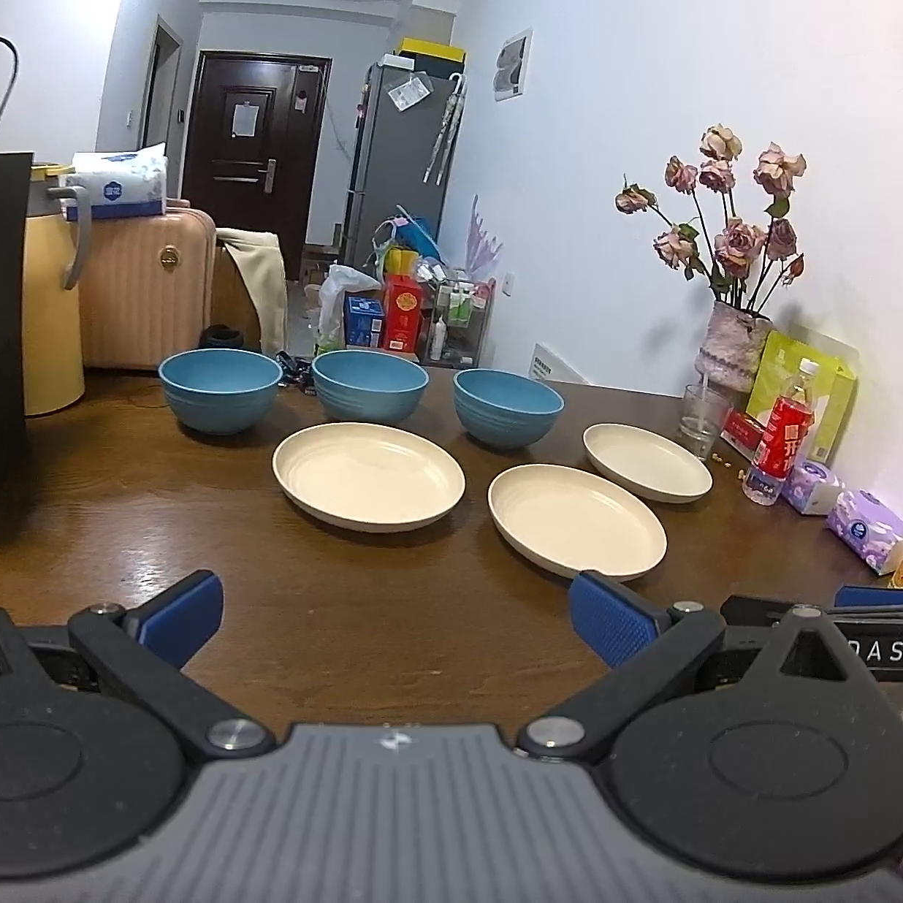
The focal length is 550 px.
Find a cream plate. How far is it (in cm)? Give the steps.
Pixel: (378, 478)
Edges: (273, 469), (464, 486)
Span in pixels = √((464 − 273)² + (486 − 469)²) = 192 px
Actual span ≈ 19.8 cm
Distance from the camera = focal length × actual span ÷ span in pixels = 550 × 19.8 ÷ 192 = 56.7 cm
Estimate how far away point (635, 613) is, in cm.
10.6
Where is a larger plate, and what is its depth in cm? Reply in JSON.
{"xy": [638, 459], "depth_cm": 74.9}
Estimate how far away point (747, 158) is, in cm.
89.4
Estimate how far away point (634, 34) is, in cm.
121.9
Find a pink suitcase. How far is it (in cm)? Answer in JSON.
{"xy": [150, 268], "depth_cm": 67.4}
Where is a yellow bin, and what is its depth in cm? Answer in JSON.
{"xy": [53, 261], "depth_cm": 53.3}
